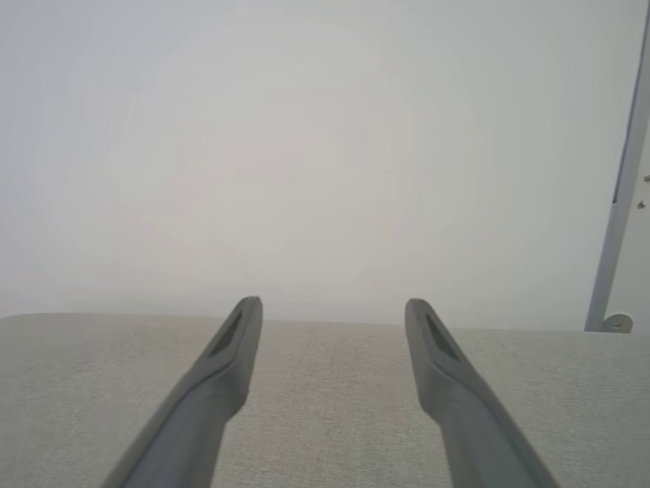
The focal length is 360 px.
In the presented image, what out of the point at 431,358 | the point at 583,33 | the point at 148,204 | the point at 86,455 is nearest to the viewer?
the point at 431,358

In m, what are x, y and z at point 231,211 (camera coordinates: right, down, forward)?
(-0.149, -0.051, 0.579)

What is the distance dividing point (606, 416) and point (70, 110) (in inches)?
29.79

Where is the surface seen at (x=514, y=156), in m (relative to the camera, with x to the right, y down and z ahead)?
(0.247, -0.114, 0.473)

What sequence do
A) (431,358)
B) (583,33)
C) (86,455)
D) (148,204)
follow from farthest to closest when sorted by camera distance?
1. (148,204)
2. (583,33)
3. (86,455)
4. (431,358)

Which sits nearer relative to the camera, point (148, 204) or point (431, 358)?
point (431, 358)

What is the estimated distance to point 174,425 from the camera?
0.234 feet

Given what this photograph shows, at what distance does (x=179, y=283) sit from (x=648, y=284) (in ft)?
2.434

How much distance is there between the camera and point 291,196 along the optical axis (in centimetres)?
55.2

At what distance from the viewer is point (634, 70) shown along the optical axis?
42.0 centimetres

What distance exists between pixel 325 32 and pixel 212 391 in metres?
0.485

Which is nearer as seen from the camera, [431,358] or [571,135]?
[431,358]

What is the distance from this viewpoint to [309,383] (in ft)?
1.103

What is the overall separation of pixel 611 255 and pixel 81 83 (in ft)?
2.672

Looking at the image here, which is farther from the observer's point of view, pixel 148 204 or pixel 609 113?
pixel 148 204

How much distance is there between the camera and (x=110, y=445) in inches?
11.47

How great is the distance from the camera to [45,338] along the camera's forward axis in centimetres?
48.6

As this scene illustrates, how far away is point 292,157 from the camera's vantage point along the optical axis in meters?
0.528

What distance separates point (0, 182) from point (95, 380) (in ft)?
1.635

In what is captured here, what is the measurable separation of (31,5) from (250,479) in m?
0.682

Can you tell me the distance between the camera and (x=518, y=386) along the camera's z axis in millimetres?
307

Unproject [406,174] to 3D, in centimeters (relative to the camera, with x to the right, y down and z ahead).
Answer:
(11.2, -9.6, 50.7)

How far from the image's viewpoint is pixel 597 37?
41.3 cm
